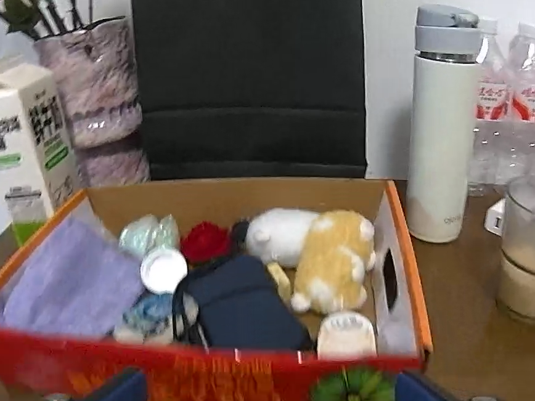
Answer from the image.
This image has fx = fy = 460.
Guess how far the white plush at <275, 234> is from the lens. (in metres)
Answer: About 0.406 metres.
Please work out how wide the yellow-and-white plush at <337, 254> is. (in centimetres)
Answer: Approximately 5.6 centimetres.
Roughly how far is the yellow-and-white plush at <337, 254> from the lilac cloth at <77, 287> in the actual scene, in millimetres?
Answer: Just about 216 millimetres.
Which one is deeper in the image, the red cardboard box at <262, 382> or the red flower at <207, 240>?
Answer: The red flower is further.
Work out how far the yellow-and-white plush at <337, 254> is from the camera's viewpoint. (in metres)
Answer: It's 0.359 metres away.
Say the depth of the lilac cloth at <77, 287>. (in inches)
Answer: It's roughly 14.1 inches from the lens.
